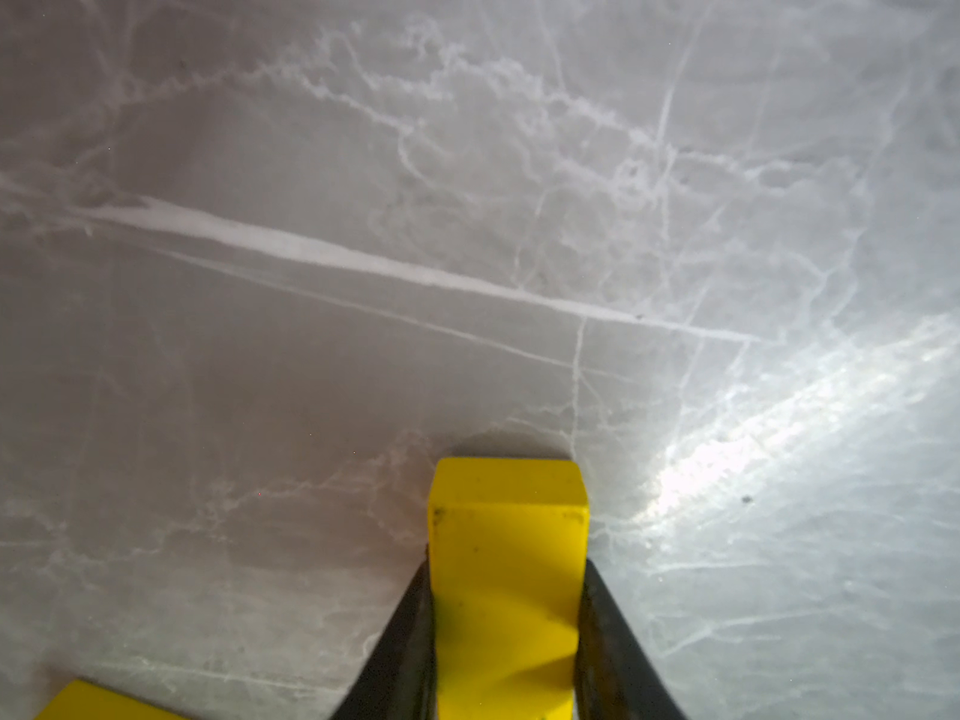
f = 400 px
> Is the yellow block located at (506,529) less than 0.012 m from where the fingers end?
Nope
